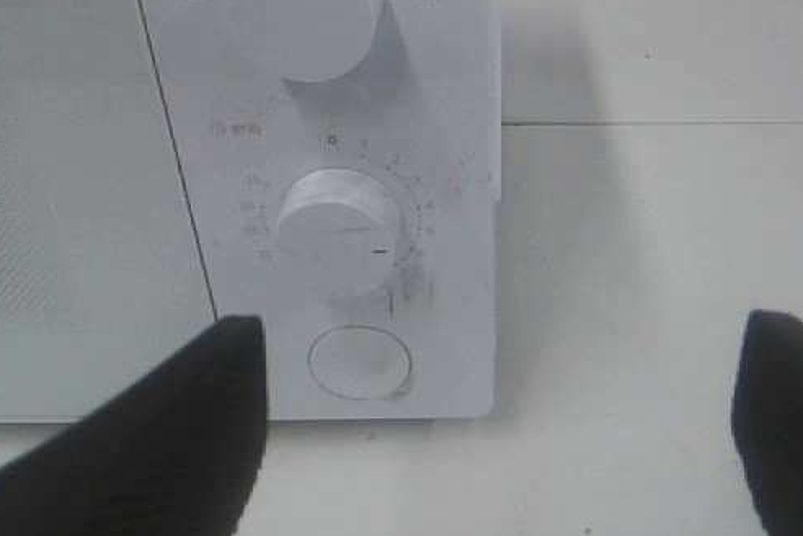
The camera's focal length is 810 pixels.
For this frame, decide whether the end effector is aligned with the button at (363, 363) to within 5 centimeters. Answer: no
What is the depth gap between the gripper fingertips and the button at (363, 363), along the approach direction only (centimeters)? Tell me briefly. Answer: About 14.5 centimeters along the axis.
